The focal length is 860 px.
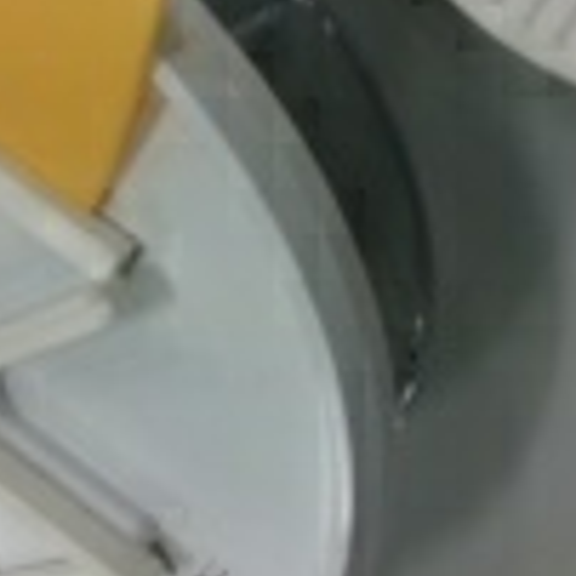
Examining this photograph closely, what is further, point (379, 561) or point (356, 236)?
point (379, 561)

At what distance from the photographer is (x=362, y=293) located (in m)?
0.19

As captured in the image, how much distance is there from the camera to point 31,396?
0.789 feet

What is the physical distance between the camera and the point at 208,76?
17.1 centimetres

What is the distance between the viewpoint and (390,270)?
0.27 m

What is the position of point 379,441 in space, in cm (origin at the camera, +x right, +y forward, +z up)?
(2.1, 19.8, -3.6)

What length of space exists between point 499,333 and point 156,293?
0.12m

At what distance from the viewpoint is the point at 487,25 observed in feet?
0.70

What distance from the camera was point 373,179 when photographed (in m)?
0.26

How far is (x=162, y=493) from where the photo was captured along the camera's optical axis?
23.4cm

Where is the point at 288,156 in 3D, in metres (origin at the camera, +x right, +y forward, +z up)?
(0.000, 0.176, 0.026)

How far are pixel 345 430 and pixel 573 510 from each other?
13.5cm

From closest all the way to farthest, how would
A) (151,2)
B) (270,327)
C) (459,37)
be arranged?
(151,2) < (270,327) < (459,37)

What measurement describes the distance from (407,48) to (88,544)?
0.16 metres

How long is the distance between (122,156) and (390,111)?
0.315ft

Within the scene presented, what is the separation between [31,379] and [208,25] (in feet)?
0.37

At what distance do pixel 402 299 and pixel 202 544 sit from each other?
9.7cm

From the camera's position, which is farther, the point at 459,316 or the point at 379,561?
the point at 379,561

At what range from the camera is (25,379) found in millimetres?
239

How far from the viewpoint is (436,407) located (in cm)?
29.2

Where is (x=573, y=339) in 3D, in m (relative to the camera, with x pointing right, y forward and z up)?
(0.087, 0.260, -0.016)

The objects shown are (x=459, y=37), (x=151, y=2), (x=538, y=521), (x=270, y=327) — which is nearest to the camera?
(x=151, y=2)

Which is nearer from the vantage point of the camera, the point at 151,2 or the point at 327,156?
the point at 151,2
